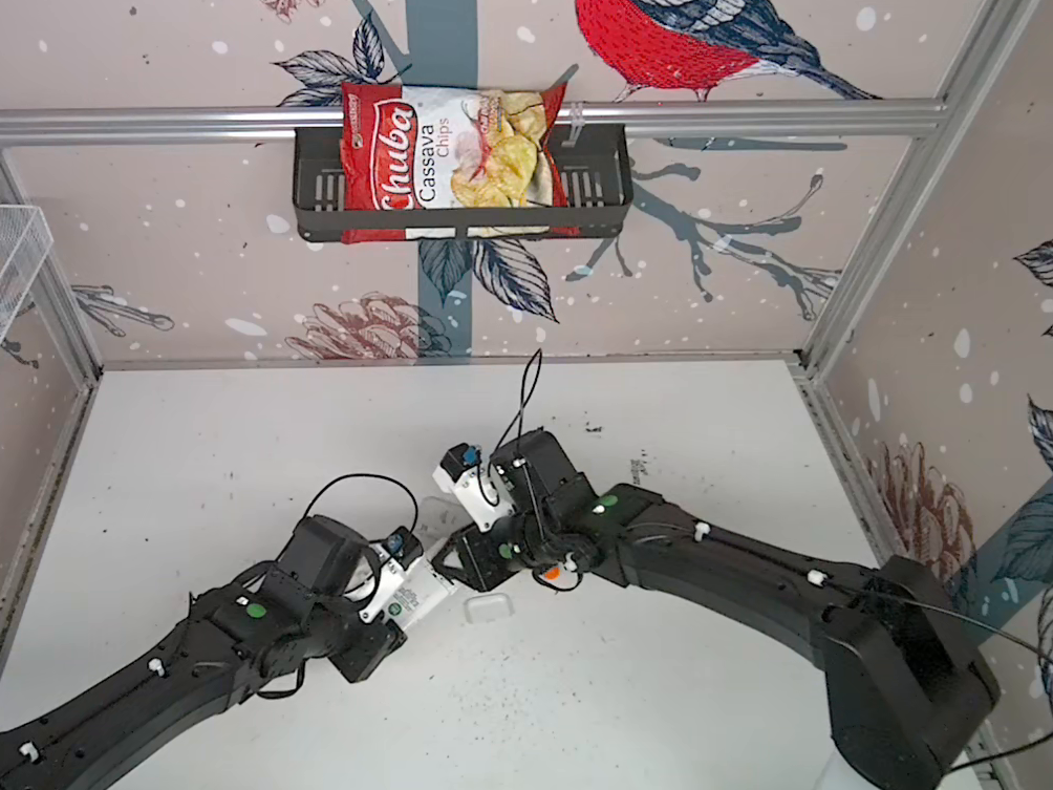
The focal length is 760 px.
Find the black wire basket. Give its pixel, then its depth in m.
(599, 177), 0.960 m
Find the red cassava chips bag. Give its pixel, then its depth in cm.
(407, 148), 88.5 cm
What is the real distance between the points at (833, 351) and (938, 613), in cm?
85.9
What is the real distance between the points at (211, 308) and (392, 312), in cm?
28.8
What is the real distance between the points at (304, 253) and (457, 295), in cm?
24.6
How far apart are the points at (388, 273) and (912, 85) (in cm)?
71.2
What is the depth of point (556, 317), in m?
1.234
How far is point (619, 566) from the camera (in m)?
0.636
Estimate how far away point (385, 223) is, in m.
0.910
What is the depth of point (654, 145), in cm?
101.0
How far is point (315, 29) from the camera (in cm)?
89.6
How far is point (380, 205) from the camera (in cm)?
89.8
